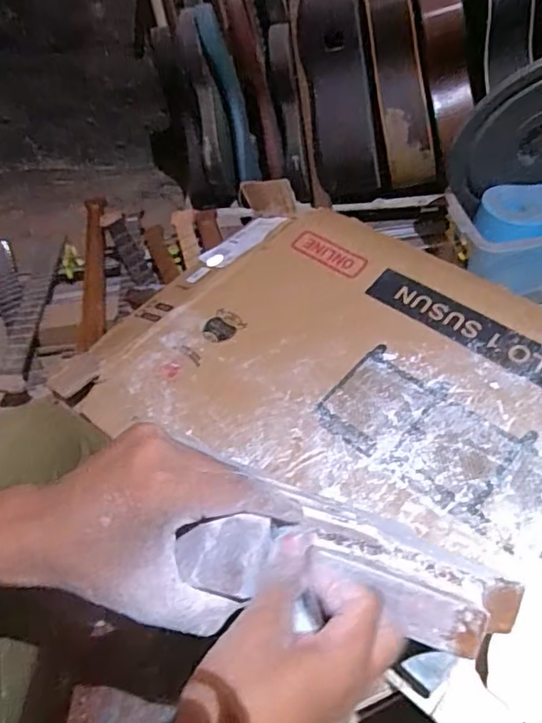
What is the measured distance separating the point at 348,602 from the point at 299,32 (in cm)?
140.3

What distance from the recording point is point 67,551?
0.290 metres

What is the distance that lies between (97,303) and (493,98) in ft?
3.296

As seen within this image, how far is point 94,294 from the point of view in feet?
4.871

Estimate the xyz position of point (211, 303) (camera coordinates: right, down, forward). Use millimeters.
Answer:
(-83, -85, 888)

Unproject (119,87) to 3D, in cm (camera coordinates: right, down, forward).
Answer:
(-43.2, -80.9, 179.0)

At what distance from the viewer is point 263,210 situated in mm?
1010

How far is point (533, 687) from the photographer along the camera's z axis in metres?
0.487

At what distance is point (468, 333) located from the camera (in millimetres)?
753

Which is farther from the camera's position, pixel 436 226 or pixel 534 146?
pixel 436 226

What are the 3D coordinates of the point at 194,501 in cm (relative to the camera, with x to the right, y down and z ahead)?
(-3.6, 7.0, 28.2)

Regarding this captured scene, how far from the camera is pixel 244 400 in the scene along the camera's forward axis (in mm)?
765

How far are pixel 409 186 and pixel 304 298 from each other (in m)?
0.823

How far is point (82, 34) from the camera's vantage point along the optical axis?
1.685 metres

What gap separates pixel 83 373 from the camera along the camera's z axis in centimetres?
85.2

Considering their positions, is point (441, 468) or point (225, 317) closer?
point (441, 468)

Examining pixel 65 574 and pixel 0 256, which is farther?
pixel 0 256

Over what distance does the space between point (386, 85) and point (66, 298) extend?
94.0 centimetres

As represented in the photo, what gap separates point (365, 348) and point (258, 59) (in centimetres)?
99.3

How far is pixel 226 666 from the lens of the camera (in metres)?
0.254

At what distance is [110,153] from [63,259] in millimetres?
584

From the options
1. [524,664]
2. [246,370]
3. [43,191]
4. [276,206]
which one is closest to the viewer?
[524,664]

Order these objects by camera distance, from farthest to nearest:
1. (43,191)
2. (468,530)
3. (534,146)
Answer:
(43,191)
(534,146)
(468,530)
